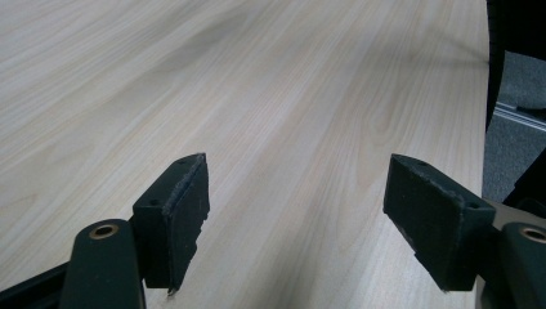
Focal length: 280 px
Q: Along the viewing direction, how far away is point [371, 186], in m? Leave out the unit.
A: 0.175
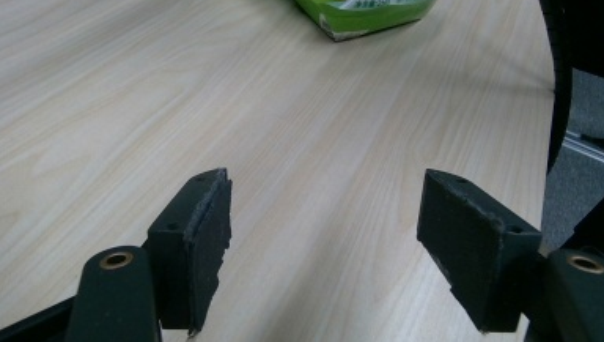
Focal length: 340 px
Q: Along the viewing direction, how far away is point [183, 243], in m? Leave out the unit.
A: 0.068
